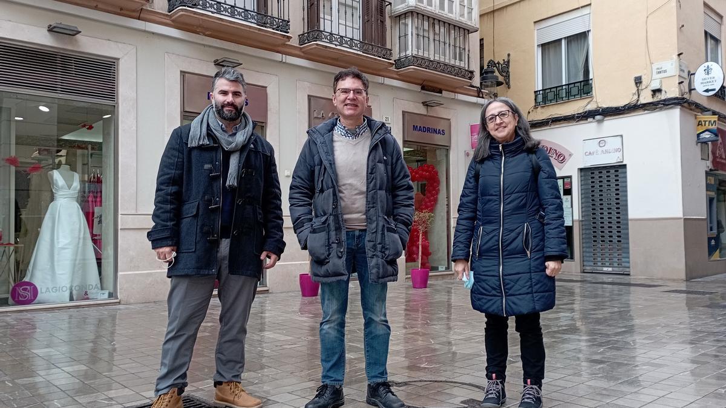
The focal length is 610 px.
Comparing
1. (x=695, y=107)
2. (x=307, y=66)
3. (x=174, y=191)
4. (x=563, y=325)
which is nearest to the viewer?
(x=174, y=191)

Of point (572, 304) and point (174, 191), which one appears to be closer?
point (174, 191)

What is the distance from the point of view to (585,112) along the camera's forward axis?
15.9m

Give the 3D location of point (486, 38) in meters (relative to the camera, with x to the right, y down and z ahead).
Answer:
(3.73, -5.01, 18.38)

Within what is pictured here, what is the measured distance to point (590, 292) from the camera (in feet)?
37.1

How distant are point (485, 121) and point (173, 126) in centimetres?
730

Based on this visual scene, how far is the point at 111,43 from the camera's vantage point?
953 centimetres

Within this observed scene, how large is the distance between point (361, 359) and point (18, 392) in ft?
8.92

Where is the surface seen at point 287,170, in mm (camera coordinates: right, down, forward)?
(-1445, -650, 11633)

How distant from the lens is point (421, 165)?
14.4 metres

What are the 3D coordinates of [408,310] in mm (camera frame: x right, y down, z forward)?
(660, 1547, 8758)

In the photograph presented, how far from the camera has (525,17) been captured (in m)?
17.3

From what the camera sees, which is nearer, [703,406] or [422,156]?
[703,406]

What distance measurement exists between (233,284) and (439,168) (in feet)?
37.1

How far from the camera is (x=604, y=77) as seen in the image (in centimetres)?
1559

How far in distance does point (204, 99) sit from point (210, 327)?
15.6 ft

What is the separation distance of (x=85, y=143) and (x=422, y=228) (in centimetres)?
680

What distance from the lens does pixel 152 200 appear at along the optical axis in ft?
32.6

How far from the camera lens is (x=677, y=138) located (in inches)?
554

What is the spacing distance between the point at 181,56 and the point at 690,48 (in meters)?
11.9

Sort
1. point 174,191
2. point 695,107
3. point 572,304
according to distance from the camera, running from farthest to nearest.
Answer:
point 695,107 → point 572,304 → point 174,191

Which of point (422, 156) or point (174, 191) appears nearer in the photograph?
point (174, 191)

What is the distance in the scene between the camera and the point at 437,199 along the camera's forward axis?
48.6 feet
